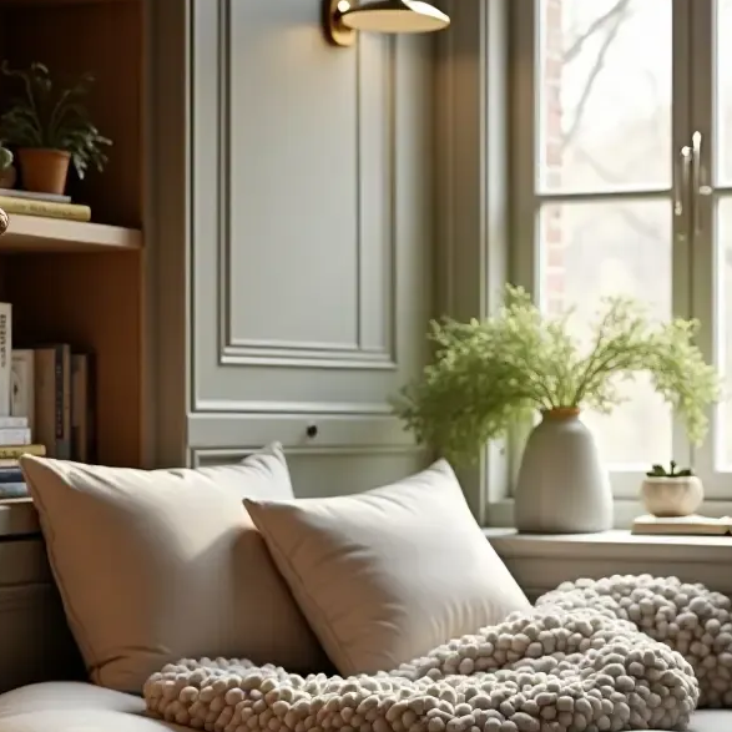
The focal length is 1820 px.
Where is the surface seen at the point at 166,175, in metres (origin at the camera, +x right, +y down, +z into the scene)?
(-0.41, -0.39, 3.79)

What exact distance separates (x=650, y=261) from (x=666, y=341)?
0.40m

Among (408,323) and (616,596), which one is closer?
(616,596)

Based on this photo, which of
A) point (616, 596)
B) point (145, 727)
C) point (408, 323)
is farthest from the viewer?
point (408, 323)

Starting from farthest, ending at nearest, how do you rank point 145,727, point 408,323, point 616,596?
1. point 408,323
2. point 616,596
3. point 145,727

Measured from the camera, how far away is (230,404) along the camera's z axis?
153 inches

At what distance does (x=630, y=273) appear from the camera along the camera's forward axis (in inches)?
178

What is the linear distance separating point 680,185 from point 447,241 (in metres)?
0.59

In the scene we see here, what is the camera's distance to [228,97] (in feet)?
12.8

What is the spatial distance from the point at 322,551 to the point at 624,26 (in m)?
1.74

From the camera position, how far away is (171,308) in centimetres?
377

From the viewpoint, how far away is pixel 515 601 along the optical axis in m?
3.71

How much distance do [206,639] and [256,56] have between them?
1302 mm

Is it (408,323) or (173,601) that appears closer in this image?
(173,601)

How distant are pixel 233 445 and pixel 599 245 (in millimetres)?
1197

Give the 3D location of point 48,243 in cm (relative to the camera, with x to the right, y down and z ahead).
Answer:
(-62, -24, 362)

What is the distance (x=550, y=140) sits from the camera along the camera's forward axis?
15.2 ft

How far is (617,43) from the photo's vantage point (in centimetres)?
455

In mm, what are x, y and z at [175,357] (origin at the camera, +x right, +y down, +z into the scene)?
(-391, -17, 3762)

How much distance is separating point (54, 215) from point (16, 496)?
0.55 m

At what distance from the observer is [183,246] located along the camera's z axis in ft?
12.4

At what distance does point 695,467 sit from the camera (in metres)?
4.40

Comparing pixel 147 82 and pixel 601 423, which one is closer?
pixel 147 82
